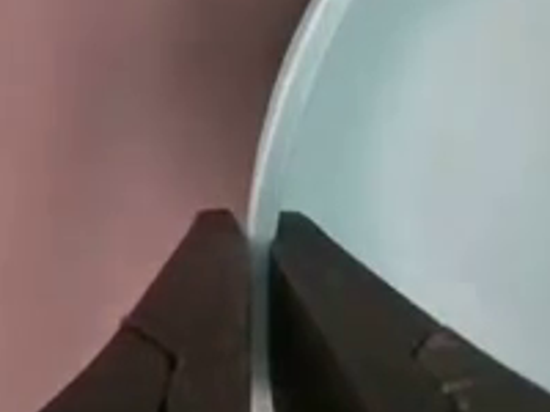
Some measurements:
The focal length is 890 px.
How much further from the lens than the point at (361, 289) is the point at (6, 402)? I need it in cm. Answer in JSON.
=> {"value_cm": 15.9}
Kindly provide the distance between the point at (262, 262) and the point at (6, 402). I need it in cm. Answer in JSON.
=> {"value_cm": 17.4}
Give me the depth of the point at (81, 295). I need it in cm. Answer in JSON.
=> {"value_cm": 24.0}
